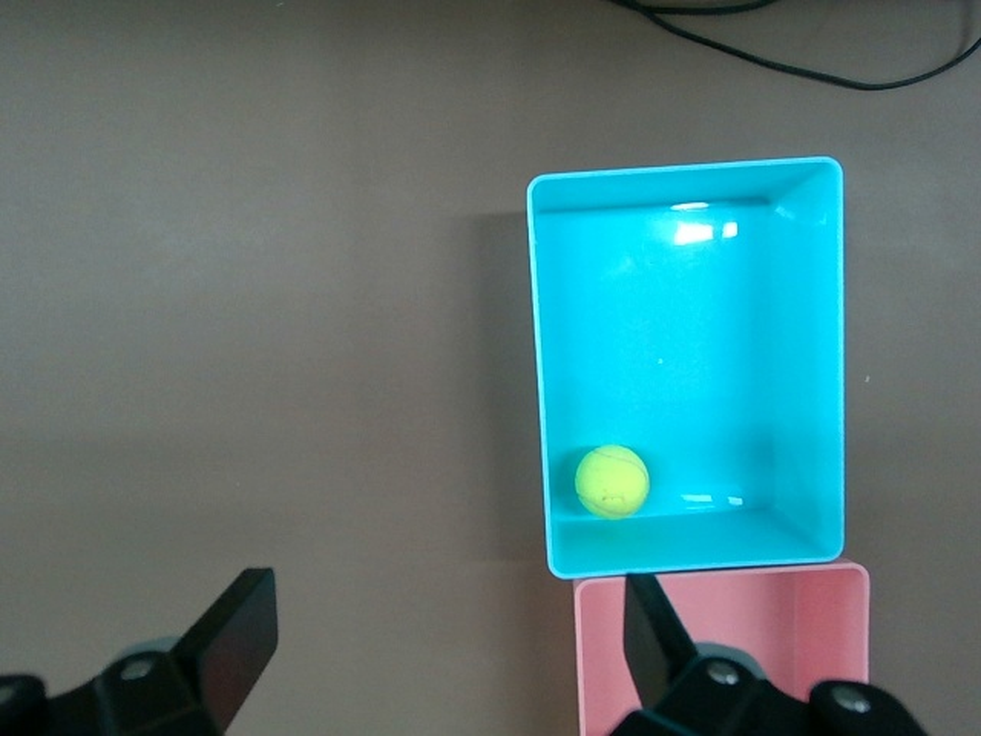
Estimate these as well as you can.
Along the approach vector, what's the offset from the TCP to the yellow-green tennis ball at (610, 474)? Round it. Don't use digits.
thirty-four centimetres
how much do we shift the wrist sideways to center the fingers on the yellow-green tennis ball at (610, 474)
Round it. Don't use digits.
right: eleven centimetres
